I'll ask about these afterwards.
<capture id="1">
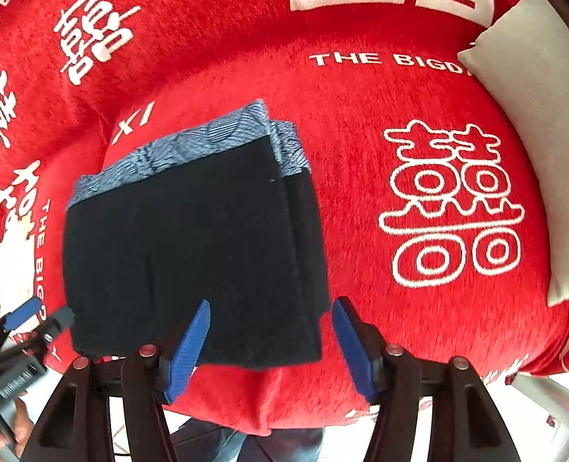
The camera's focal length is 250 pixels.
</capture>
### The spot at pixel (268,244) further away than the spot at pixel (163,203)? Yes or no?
no

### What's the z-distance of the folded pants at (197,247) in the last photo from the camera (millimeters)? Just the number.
184

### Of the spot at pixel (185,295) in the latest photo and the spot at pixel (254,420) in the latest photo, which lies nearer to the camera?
spot at pixel (185,295) in the latest photo

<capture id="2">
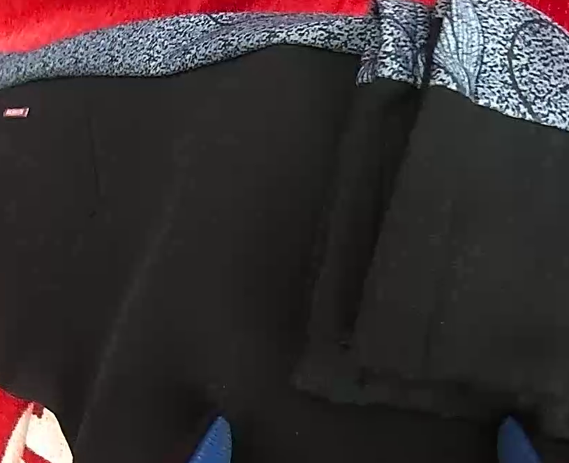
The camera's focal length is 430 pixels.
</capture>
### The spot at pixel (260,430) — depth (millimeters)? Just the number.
119

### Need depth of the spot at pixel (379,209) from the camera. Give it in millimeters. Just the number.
123

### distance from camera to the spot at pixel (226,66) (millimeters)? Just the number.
191

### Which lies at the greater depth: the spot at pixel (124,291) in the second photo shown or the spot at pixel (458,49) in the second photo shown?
spot at pixel (124,291) in the second photo shown

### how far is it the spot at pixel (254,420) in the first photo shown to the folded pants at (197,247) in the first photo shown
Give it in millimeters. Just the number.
218

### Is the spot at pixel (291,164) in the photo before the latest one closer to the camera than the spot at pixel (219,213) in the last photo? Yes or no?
no

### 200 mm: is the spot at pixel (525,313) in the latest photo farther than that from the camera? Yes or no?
no

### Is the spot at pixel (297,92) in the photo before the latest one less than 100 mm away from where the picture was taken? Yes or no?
no

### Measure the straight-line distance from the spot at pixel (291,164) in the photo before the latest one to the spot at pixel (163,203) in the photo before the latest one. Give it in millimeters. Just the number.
116

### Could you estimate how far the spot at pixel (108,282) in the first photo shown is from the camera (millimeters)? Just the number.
198

